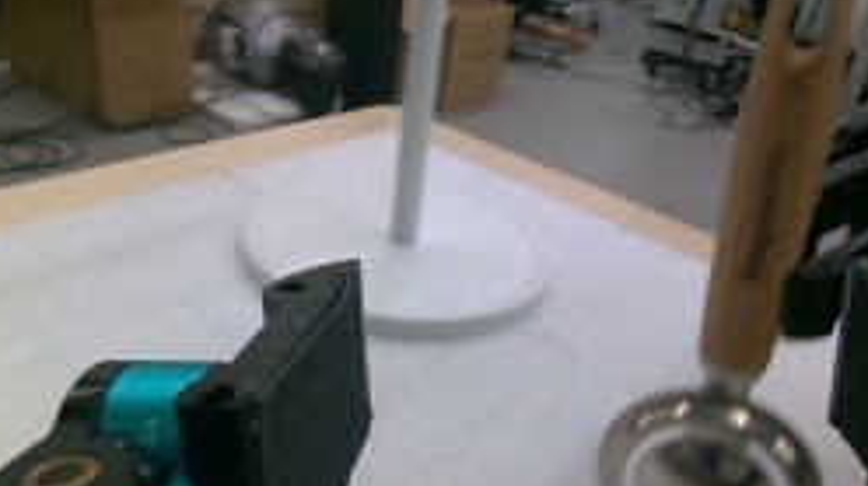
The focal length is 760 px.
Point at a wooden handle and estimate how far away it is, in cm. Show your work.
Position in the image: (789, 110)
Opposite edges: (736, 141), (825, 163)
Size in the image = √((825 − 736)² + (163 − 141)²) = 92 px
Real size ≈ 2.3 cm
Distance = focal length × real size / size in the image = 760 × 2.3 / 92 = 19.0 cm
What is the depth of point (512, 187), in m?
0.66
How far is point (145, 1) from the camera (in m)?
2.00
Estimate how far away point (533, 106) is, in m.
3.00
